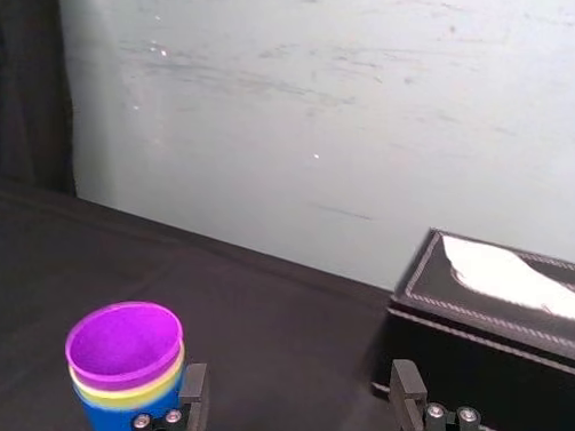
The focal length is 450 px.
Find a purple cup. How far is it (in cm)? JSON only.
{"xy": [125, 343], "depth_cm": 28.4}
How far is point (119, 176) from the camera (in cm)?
100.7
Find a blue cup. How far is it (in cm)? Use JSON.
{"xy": [112, 423], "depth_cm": 24.8}
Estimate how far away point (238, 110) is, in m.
0.790
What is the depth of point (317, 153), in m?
0.748
